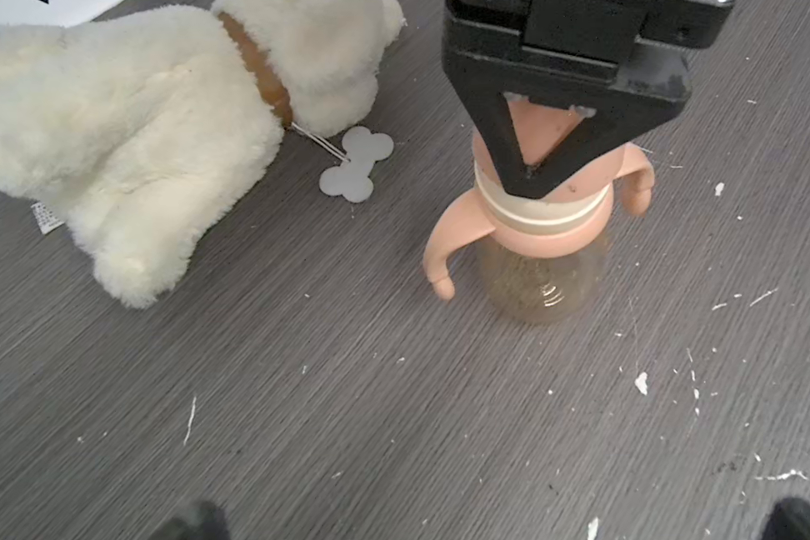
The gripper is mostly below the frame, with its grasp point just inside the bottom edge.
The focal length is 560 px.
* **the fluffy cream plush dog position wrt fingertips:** 18.1 centimeters left; 0.1 centimeters up; 20.6 centimeters forward
